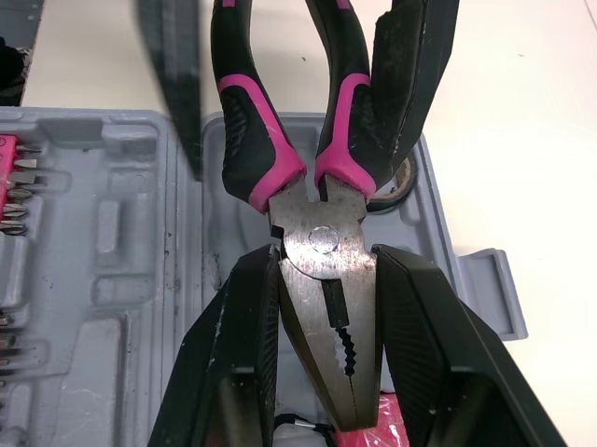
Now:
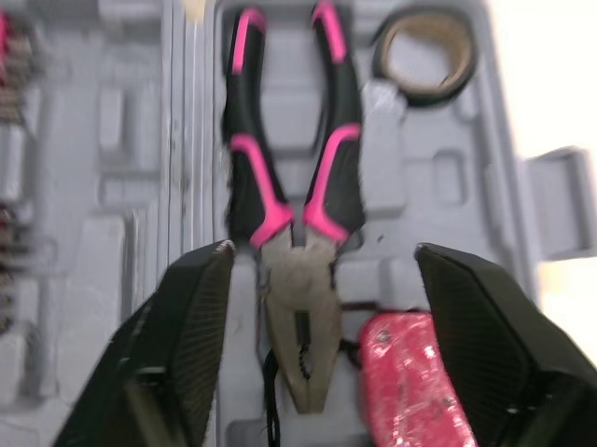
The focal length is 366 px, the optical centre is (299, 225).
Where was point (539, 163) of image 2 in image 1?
[471, 260]
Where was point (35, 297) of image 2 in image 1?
[27, 401]
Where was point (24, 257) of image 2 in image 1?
[18, 360]
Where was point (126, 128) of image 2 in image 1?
[121, 235]
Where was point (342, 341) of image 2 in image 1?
[318, 425]
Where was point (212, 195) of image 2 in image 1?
[200, 295]
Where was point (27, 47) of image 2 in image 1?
[33, 164]
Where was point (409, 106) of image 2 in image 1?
[365, 212]
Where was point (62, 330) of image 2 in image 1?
[56, 434]
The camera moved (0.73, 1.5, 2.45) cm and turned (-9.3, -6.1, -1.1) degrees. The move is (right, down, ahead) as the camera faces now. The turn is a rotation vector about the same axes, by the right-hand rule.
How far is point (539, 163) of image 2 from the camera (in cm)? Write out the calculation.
In image 1: (471, 260)
Lens distortion: small
Corrected for the turn = (471, 260) rotated by (9.3, 6.1, 1.1) degrees = (520, 205)
Parallax in y = 205 - 163 = 42 px
Pixels from centre = 205 - 225 = -20 px
Depth = (focal length * move down - pixels from centre * move ahead) / parallax = (366 * 1.5 - (-20) * 2.45) / 42 = (549 - (-49)) / 42 = 598 / 42 = 14.2 cm
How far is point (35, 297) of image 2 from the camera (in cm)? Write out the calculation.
In image 1: (27, 401)
Lens distortion: small
Corrected for the turn = (27, 401) rotated by (9.3, 6.1, 1.1) degrees = (94, 320)
Parallax in x = 94 - 35 = 59 px
Pixels from centre = 94 - 299 = -205 px
Depth = (focal length * move right - pixels from centre * move ahead) / parallax = (366 * 0.73 - (-205) * 2.45) / 59 = (267.18 - (-502.25)) / 59 = 769.43 / 59 = 13.0 cm
